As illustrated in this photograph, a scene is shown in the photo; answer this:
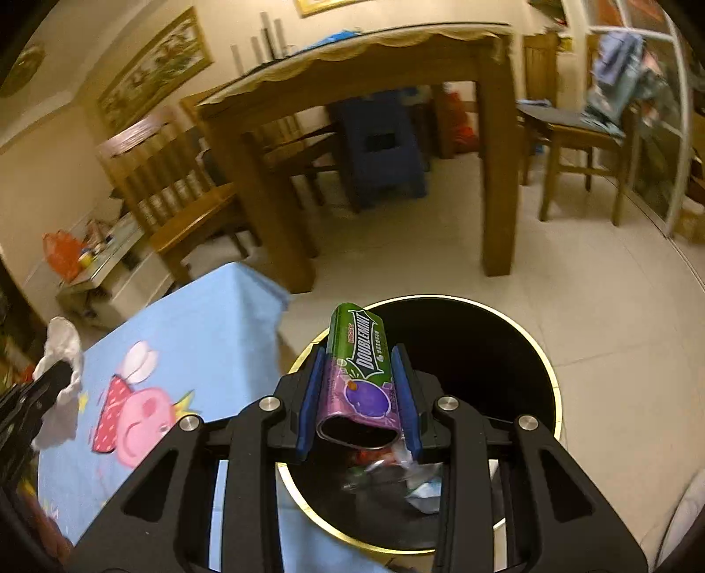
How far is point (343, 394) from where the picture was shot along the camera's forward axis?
0.091 m

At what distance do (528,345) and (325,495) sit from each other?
23.7cm

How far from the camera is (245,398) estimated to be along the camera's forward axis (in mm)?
206

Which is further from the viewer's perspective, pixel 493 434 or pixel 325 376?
pixel 325 376

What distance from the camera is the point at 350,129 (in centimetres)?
114.3

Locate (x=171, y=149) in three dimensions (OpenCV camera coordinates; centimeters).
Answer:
(-82.2, -59.3, 88.8)

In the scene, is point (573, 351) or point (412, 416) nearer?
point (412, 416)

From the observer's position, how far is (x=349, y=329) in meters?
0.132

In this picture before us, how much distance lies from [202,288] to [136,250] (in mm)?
1318

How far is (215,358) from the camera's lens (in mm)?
247

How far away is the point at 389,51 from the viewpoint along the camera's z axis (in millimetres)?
431

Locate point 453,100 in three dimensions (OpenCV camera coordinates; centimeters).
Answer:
(66.7, -125.7, 147.2)

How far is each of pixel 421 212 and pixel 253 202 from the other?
80.0 centimetres

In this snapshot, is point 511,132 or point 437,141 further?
point 437,141

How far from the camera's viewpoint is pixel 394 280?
965mm

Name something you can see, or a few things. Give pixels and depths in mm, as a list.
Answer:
- round black gold-rimmed trash bin (507, 352): 234 mm
- green-and-purple Doublemint gum container (361, 366): 109 mm

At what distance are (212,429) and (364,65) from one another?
0.670 metres

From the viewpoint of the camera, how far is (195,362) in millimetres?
248
